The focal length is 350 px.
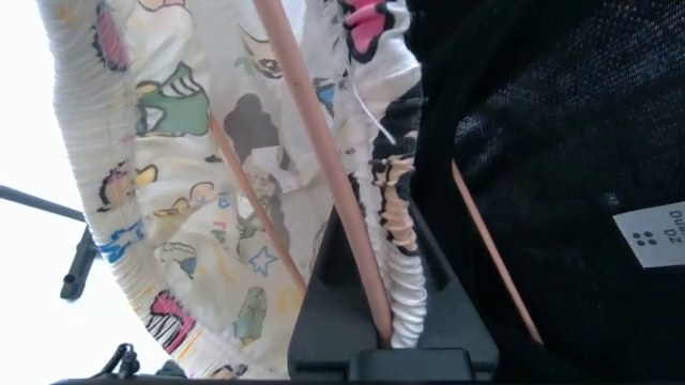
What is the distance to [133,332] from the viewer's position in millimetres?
942
